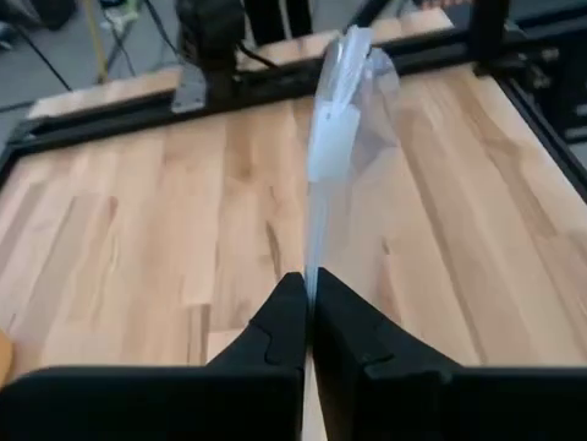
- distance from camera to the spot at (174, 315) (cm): 38.1
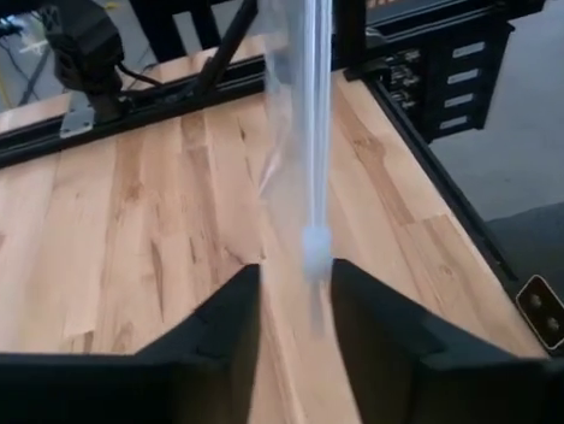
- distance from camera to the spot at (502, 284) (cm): 32.9
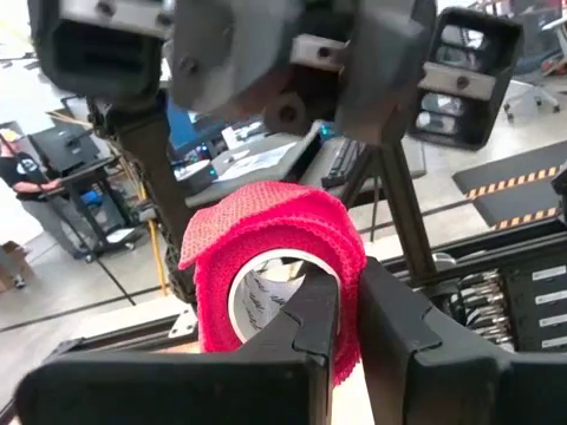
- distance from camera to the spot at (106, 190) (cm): 418.7
